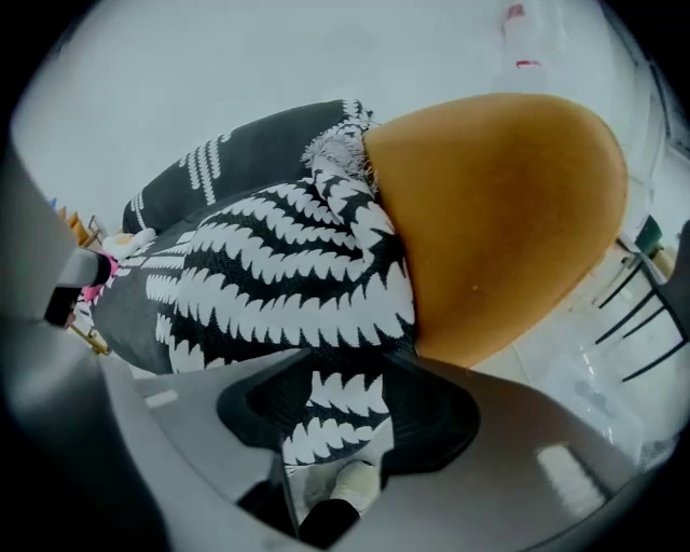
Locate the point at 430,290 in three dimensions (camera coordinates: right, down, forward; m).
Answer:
(0.053, 0.013, 0.100)

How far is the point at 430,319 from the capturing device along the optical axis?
0.325ft

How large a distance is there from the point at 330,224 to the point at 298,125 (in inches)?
17.74

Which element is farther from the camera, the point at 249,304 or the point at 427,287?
the point at 249,304

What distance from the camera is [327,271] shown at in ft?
0.530

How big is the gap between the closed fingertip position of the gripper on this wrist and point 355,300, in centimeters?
3.6

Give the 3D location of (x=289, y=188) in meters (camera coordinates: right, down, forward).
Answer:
(-0.097, -0.134, 0.238)

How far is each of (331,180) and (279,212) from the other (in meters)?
0.084

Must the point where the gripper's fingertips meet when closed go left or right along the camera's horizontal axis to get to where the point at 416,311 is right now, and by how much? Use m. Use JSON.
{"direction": "right", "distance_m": 0.056}

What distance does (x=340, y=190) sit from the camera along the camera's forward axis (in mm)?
181

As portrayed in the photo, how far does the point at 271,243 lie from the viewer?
182 millimetres

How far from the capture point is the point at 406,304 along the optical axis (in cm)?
10.9

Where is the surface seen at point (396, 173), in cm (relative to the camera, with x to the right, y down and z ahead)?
(4.9, -10.2, 15.1)

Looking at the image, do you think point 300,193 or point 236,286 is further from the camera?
point 300,193

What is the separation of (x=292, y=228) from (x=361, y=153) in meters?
0.192

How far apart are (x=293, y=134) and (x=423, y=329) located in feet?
2.038

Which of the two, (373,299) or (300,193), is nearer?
(373,299)

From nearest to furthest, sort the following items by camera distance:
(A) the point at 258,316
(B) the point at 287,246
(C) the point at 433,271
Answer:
1. (C) the point at 433,271
2. (A) the point at 258,316
3. (B) the point at 287,246

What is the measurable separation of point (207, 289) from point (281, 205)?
0.488 feet

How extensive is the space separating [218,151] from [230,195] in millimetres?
180

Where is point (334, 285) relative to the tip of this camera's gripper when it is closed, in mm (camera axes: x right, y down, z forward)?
(-6, -40, 42)

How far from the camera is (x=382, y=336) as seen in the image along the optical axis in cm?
10.5

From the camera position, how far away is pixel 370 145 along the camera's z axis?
0.804 ft

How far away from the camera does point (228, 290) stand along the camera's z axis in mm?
131

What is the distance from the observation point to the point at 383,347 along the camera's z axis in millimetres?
114

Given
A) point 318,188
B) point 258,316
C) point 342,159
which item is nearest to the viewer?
point 258,316
